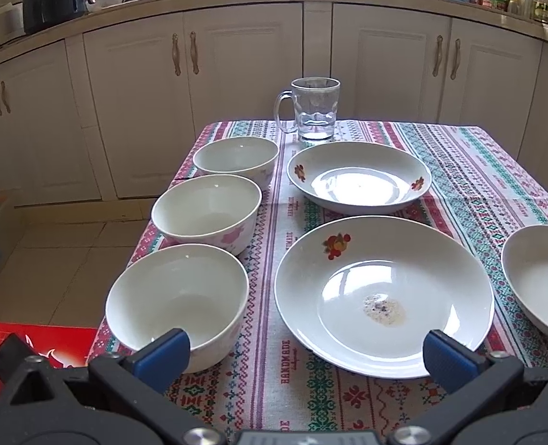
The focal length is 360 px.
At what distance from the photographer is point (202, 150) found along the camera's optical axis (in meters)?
0.46

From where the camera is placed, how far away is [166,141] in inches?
47.89

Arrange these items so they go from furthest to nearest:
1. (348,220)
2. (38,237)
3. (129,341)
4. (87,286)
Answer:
(38,237)
(87,286)
(348,220)
(129,341)

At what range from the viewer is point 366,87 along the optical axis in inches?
42.19

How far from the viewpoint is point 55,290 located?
111.1 centimetres

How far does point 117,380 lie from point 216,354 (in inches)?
6.20

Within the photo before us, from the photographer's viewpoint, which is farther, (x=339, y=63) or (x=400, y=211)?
(x=339, y=63)

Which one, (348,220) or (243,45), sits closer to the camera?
(348,220)

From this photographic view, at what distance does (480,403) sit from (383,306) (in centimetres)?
22.7

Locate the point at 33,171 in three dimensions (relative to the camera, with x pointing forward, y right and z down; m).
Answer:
(1.292, -1.048, -0.240)

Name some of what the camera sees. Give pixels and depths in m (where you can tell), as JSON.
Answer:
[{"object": "glass mug", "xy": [314, 110]}, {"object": "patterned tablecloth", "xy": [480, 175], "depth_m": 0.477}]

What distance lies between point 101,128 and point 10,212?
682mm

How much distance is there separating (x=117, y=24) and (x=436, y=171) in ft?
3.49

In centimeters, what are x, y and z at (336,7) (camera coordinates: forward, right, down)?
(92.7, 17.1, -65.0)

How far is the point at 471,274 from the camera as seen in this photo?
0.904 feet

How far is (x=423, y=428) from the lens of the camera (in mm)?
57

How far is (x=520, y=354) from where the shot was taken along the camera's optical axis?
0.746 feet

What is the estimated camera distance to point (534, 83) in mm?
962
